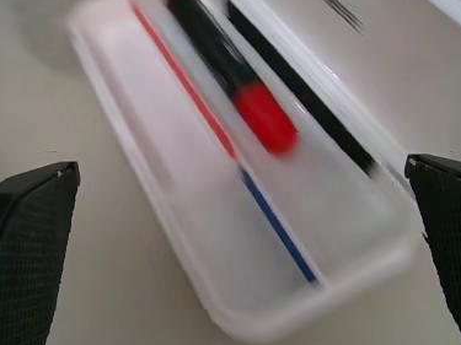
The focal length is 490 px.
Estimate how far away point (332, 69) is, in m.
0.222
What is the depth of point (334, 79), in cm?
22.2
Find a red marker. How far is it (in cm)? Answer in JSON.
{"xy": [247, 92], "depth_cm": 23.4}
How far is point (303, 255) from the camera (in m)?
0.191
